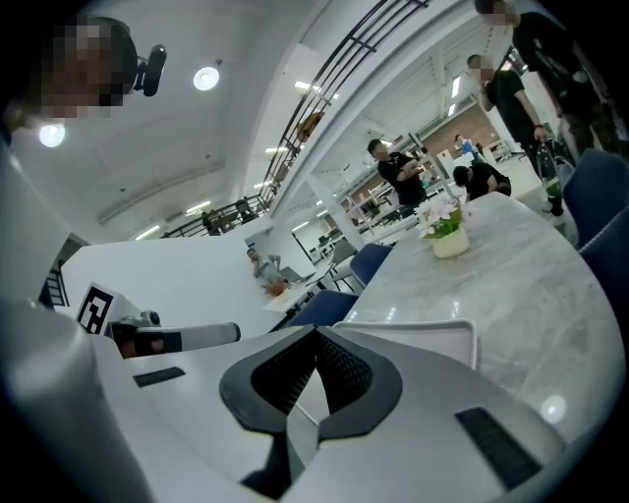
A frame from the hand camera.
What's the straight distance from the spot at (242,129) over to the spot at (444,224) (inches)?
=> roughly 215.5 inches
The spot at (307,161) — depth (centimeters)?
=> roughly 302.5 centimeters
